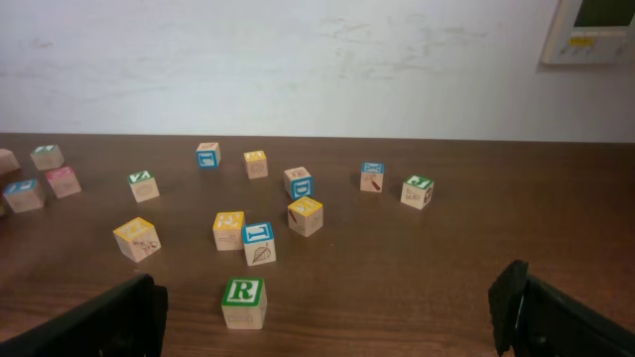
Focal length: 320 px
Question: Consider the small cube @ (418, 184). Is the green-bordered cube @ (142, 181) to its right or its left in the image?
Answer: left

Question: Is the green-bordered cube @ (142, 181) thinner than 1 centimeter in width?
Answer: nope

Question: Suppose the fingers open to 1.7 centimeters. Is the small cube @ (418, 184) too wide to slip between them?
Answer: yep

